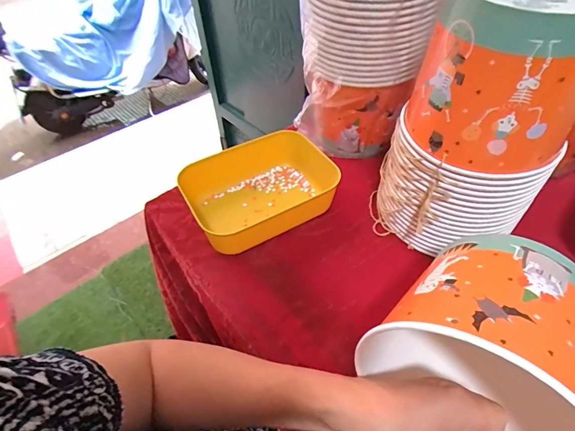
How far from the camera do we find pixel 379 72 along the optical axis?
0.448m

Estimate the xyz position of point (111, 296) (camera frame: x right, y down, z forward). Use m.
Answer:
(-0.718, 0.331, 1.428)

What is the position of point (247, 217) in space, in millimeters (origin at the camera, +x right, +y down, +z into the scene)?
(-55, 3, 479)

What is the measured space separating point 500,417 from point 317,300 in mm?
194

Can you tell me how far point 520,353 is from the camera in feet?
0.649

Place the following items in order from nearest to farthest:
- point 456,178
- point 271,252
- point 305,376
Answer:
1. point 305,376
2. point 456,178
3. point 271,252

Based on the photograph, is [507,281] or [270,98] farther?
[270,98]

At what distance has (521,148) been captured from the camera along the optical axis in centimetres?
30.5

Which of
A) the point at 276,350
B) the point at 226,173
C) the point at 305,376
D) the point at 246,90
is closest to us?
the point at 305,376

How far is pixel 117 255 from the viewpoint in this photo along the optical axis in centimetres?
160.4

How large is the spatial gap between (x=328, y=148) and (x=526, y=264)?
0.349 m

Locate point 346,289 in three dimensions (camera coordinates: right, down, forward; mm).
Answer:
(69, 86, 407)

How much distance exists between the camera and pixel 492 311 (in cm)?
22.2

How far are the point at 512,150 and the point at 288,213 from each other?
9.28 inches

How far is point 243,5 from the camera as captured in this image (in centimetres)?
96.0

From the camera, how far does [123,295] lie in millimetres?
1447

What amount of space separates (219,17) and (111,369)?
1057mm

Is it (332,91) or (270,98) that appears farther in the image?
(270,98)

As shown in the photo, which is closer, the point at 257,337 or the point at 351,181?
the point at 257,337

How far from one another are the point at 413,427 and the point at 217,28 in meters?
1.195

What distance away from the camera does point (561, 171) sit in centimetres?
48.8

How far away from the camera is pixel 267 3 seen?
0.906 meters

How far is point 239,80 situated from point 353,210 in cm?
96.5
